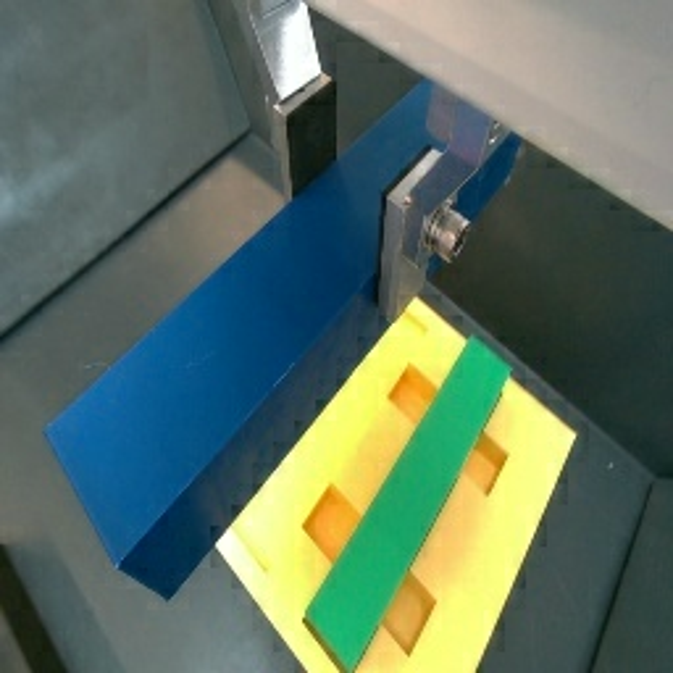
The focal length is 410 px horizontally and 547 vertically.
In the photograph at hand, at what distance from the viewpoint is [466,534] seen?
0.290 m

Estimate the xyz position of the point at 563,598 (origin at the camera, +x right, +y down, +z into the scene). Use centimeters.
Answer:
(18.7, 15.7, 32.3)

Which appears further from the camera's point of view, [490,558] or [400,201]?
[490,558]

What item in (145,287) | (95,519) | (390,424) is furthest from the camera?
(145,287)

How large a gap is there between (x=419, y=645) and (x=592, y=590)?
0.167m

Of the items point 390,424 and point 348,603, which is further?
point 390,424

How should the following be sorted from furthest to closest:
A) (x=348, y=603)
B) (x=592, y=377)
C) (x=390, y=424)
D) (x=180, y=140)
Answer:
(x=180, y=140)
(x=592, y=377)
(x=390, y=424)
(x=348, y=603)

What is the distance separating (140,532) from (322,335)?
63 mm

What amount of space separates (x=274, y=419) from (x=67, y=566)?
0.302 m

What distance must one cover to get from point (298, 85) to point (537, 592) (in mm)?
336

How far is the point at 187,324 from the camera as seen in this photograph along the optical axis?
0.128m

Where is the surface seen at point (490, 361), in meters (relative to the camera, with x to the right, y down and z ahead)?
(0.125, 0.015, 0.318)

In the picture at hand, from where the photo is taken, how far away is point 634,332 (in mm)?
310

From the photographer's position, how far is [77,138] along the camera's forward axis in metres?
0.437

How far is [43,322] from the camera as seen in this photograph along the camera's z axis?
1.381 feet

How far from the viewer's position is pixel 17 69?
1.333 ft

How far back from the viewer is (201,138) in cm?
51.0

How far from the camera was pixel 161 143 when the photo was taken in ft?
1.587

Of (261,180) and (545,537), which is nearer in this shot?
(545,537)

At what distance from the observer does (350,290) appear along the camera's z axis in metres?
0.133

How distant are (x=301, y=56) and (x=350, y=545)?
212mm

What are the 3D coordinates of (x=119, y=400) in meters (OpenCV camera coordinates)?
(-0.060, 0.014, 0.116)

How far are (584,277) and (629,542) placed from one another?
17.5 centimetres
